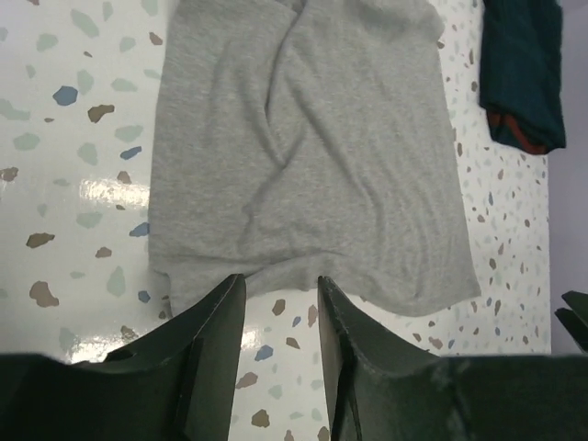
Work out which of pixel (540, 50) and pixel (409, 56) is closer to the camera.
pixel (409, 56)

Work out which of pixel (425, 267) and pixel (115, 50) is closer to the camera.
pixel (115, 50)

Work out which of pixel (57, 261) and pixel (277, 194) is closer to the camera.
pixel (57, 261)

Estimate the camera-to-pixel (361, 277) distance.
37.5cm

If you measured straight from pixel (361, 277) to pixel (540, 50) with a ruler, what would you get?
56.1cm

